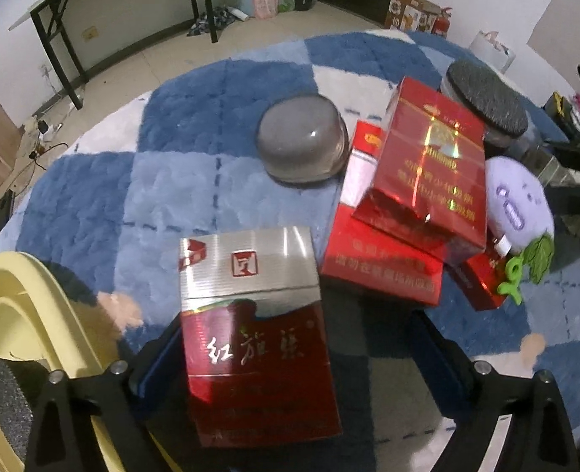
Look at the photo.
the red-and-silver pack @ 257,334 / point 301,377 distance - 2.2 cm
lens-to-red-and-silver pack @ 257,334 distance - 8.4 cm
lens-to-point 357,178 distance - 12.0 cm
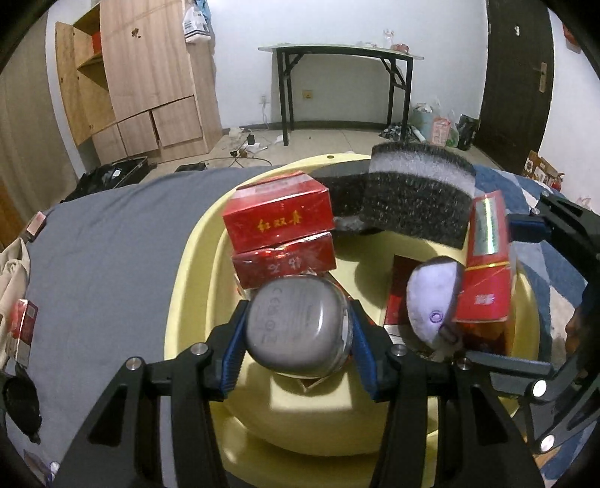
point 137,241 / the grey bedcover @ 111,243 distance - 4.6 cm
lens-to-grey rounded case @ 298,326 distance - 9.0 cm
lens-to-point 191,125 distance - 132.8 cm
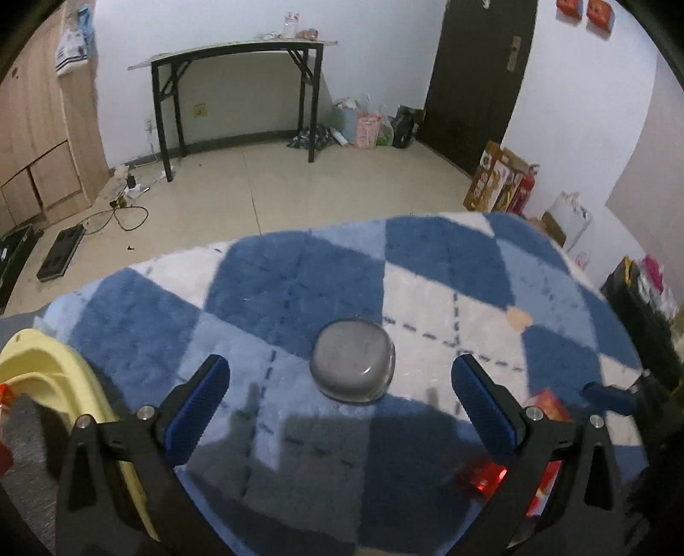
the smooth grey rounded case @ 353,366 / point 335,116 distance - 185.1 cm
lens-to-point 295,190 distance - 119.9 cm
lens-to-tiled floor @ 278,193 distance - 116.1 cm
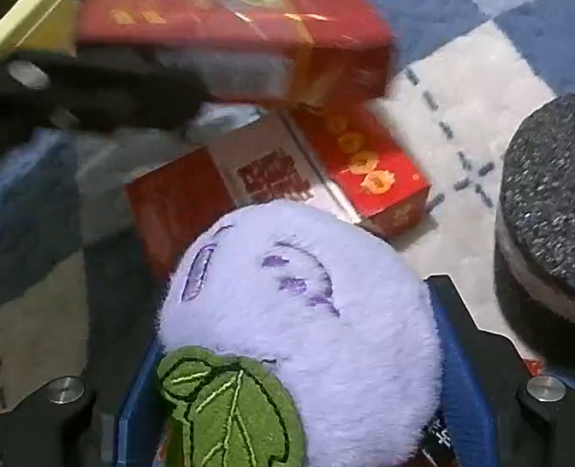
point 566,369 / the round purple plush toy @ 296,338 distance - 12.4 cm
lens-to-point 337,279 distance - 10.0 cm
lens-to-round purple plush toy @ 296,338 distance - 9.2 cm
